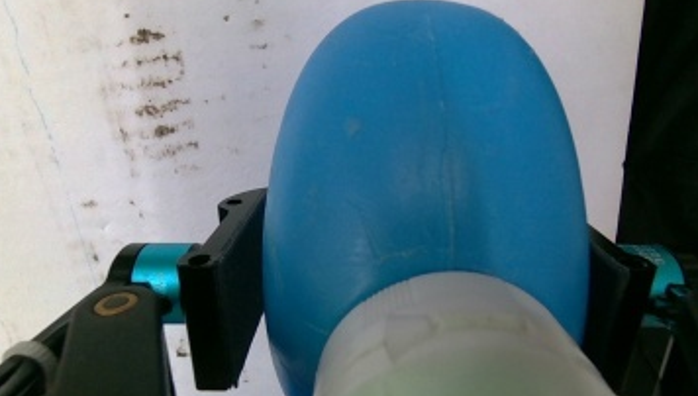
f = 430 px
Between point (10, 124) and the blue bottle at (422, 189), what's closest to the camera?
The blue bottle at (422, 189)

